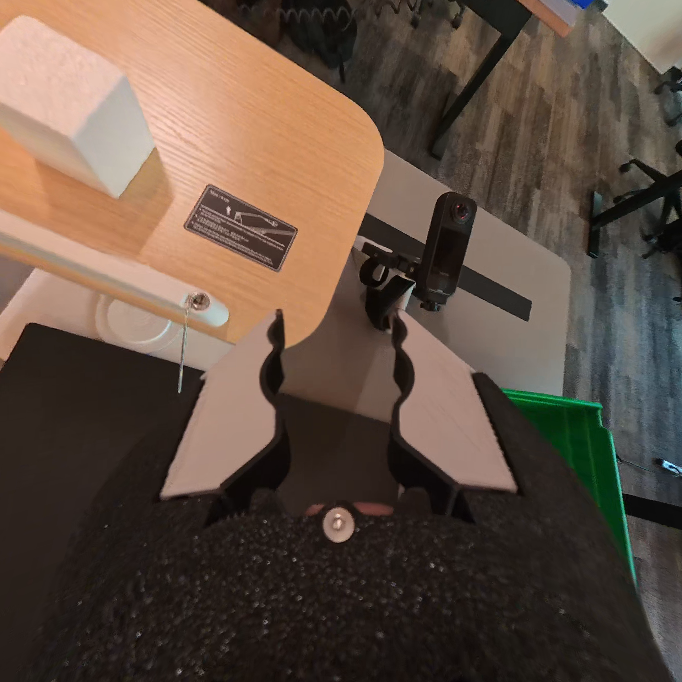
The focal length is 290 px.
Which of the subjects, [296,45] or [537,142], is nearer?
[296,45]

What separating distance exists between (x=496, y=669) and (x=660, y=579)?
2567 millimetres

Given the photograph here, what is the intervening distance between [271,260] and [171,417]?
0.508 feet

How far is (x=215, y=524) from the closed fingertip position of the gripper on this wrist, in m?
0.114

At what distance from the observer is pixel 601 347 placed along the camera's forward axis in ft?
5.887

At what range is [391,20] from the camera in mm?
1829

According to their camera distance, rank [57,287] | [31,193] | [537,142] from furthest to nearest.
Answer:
1. [537,142]
2. [57,287]
3. [31,193]

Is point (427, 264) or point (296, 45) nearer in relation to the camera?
point (427, 264)

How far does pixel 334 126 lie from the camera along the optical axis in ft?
0.798

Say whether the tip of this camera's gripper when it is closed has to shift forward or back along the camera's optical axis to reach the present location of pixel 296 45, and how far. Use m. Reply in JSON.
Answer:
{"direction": "forward", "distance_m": 1.374}

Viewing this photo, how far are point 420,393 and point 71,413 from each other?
1.167 ft

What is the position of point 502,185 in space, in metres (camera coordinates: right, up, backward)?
(1.034, 0.996, -1.829)

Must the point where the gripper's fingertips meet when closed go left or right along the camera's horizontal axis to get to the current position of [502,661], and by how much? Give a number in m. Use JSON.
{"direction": "right", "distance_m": 0.022}

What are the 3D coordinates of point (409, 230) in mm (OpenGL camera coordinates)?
(118, 190, -493)

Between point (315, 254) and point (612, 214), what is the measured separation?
2.604m

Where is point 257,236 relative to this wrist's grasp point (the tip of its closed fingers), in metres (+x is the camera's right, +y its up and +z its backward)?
(-0.061, 0.063, -0.057)

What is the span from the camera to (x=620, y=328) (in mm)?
1893

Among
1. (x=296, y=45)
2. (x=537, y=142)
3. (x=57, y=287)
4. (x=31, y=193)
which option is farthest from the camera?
(x=537, y=142)

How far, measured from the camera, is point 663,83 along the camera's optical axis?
281.3 centimetres

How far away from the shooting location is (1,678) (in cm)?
22.8

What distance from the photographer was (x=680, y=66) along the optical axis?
295.0cm

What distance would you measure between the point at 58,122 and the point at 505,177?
2.302 m

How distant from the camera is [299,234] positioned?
220mm

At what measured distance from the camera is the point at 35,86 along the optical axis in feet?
0.453

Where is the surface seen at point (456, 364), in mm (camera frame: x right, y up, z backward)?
(40, -8, -98)

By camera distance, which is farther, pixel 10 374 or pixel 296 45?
pixel 296 45

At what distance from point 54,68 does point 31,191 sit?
0.230 ft
